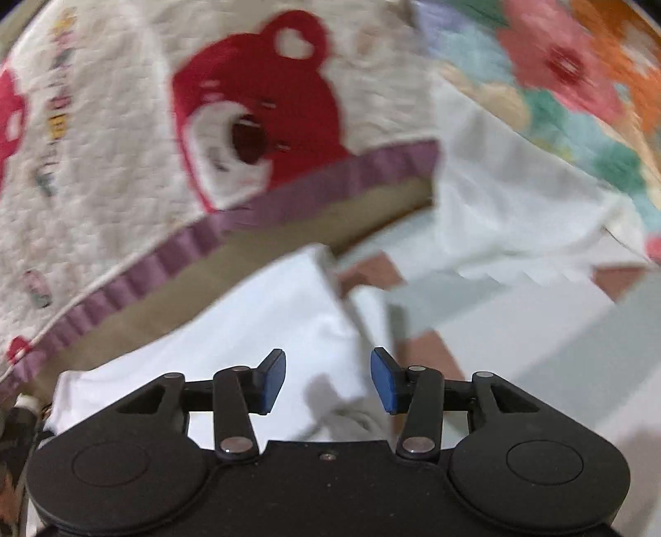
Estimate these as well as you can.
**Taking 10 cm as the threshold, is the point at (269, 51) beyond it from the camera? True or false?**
true

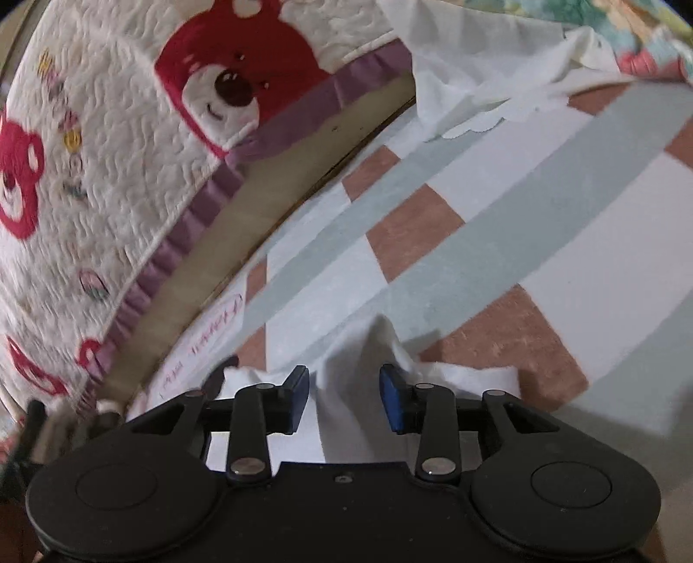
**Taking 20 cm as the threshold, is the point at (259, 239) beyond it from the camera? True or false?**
true

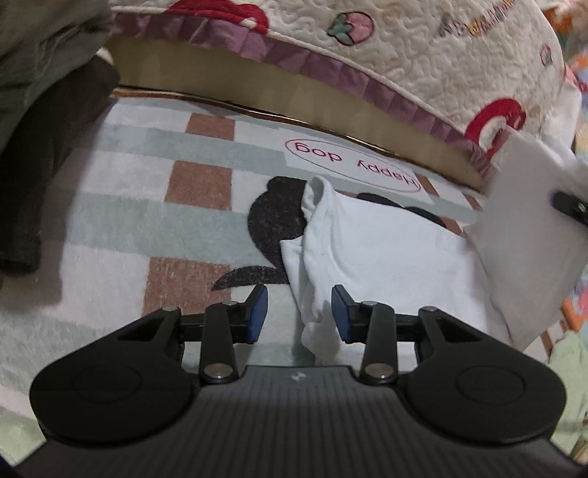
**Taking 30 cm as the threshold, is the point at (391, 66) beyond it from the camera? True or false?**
true

